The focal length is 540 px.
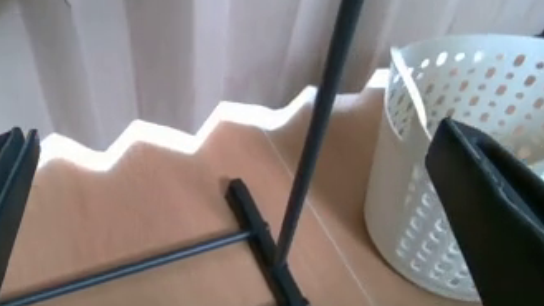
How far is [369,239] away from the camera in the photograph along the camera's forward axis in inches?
41.03

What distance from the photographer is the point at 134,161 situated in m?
1.091

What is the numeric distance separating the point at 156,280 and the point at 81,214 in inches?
7.93

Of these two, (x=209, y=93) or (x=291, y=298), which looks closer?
(x=291, y=298)

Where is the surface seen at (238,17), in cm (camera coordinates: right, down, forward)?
(-6.7, -25.8, 104.1)

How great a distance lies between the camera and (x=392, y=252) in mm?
967

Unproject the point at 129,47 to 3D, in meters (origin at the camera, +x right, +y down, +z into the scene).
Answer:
(-0.262, -0.194, 0.971)

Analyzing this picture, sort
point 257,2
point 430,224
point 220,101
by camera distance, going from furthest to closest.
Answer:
point 220,101 > point 257,2 > point 430,224

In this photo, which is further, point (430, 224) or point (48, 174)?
point (48, 174)

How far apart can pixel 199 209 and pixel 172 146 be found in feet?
0.559

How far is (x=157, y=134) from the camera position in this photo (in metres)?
1.132

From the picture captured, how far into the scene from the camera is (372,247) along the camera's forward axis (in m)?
1.032

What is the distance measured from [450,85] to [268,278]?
0.473 metres

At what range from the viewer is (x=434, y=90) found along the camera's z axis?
1.022 m

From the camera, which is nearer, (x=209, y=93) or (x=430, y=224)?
(x=430, y=224)

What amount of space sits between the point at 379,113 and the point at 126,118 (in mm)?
571

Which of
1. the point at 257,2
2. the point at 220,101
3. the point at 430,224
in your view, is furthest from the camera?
the point at 220,101

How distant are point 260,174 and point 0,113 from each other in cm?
50.9

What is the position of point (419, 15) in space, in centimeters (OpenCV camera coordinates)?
(30.6, -29.3, 122.2)

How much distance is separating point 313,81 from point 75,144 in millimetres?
542

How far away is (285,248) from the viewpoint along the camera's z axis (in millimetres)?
890

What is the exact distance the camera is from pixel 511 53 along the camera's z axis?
3.253 feet

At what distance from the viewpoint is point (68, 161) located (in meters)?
1.064
